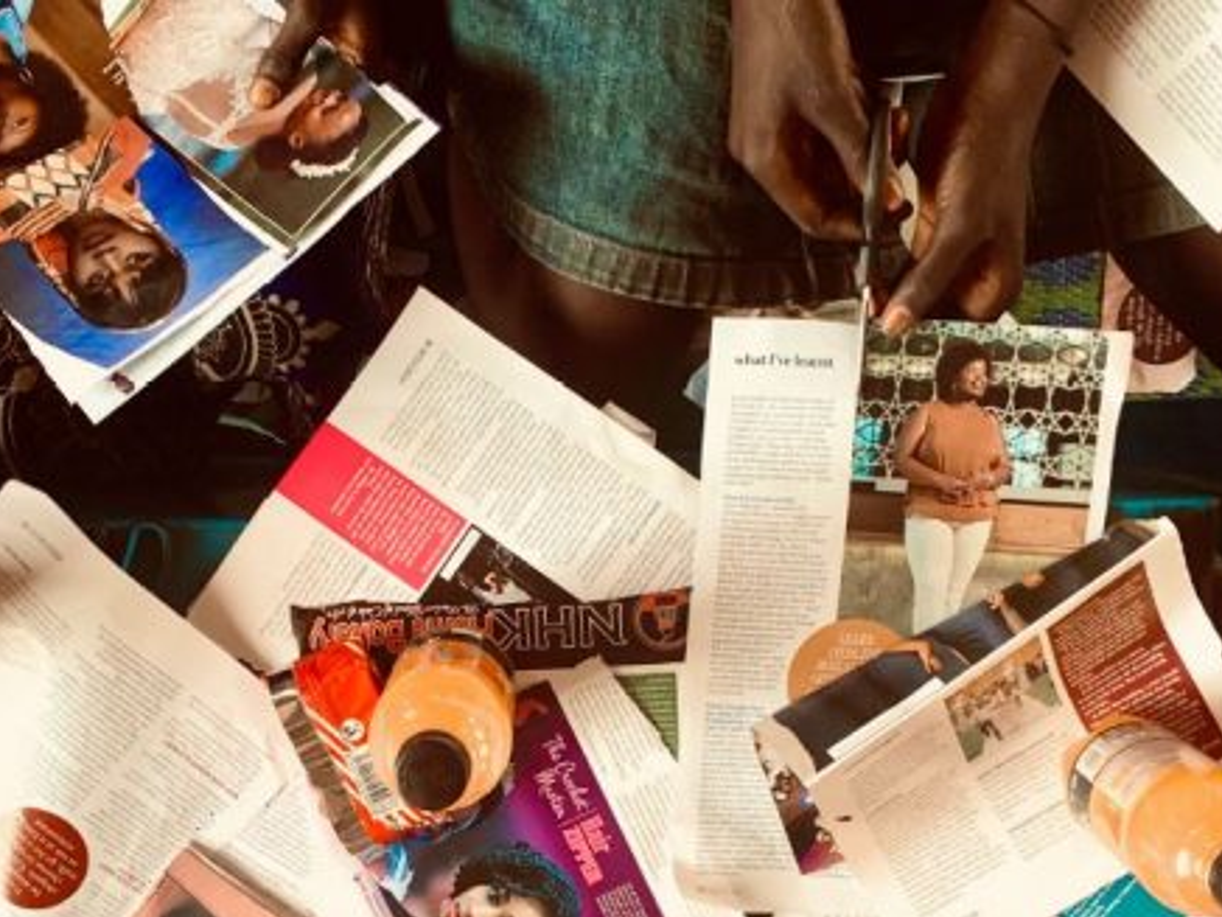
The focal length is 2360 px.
### To grasp the plastic bottle near <444, 722>, what opening width is needed?
around 5.9 cm

### Measure longest side of the white paper near <760, 595>.
around 26.8 cm

### What depth does the camera see the magazine near <466, 511> at?
around 110.2 cm

### Where along the depth axis is the scissors near <881, 175>, counting from the camera?
around 94.8 cm

